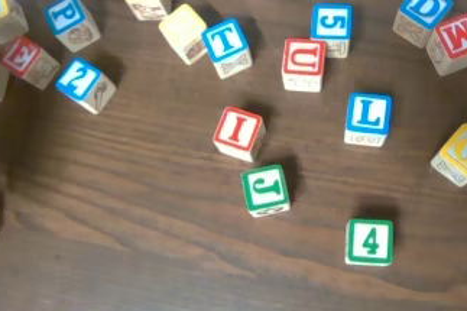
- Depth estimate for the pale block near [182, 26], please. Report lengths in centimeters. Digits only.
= 37.2
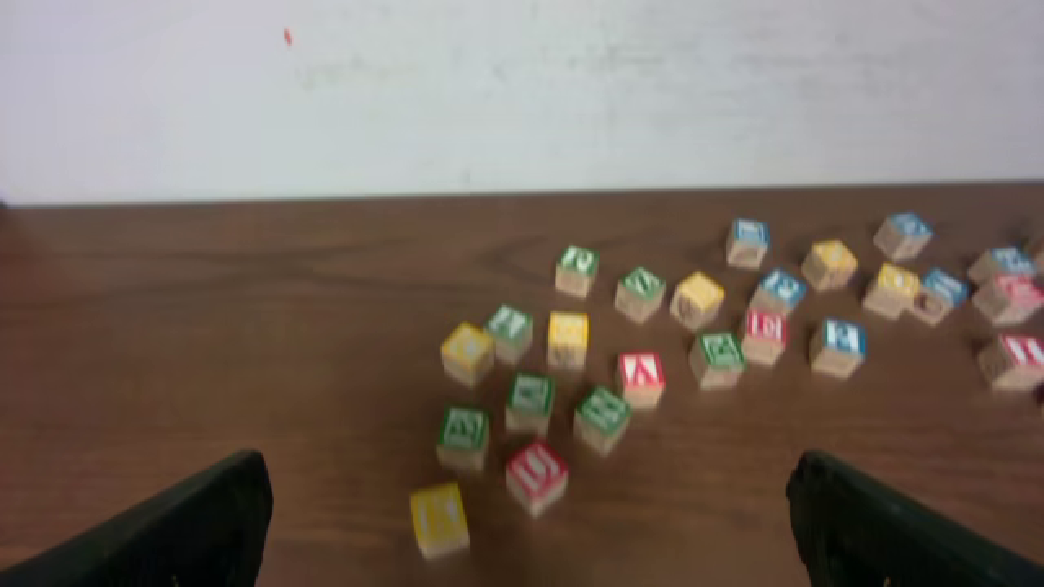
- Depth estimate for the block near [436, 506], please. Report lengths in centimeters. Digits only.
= 32.2
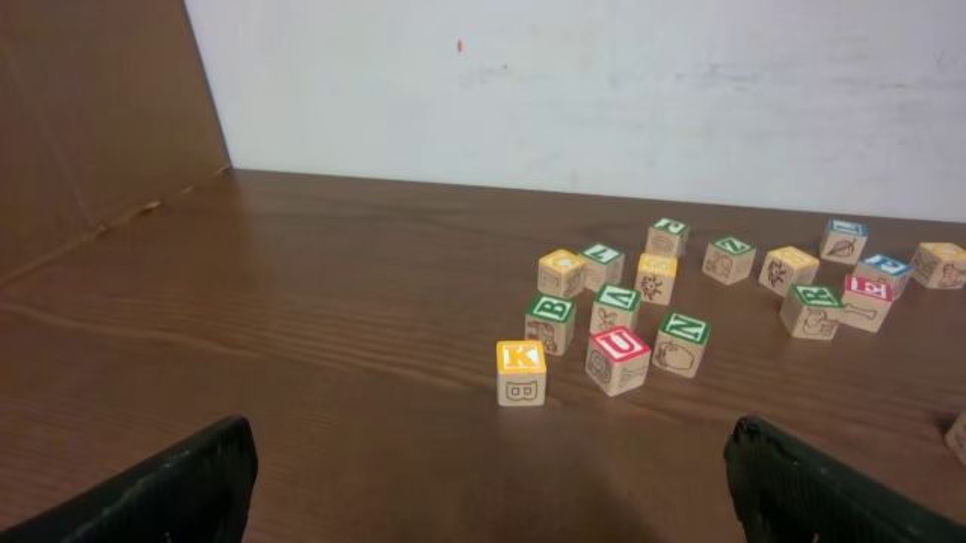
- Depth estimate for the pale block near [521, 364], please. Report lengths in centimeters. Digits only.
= 30.6
